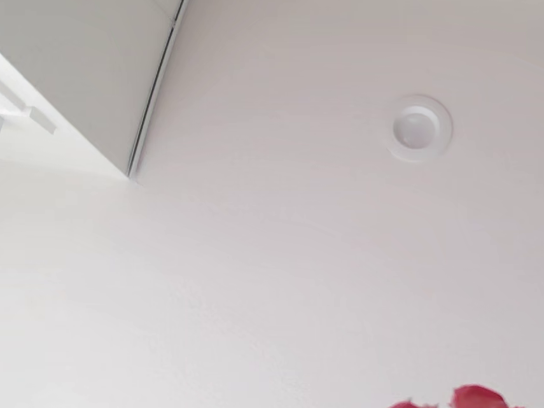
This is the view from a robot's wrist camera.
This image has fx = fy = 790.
Along the camera's viewing axis, the point at 289,205 is 1.62 m out.
The distance separating the point at 35,287 and the point at 500,130 is roughly 1.08 m.
A string stretched from the point at 235,157 to the point at 432,221 would measure 0.44 m.
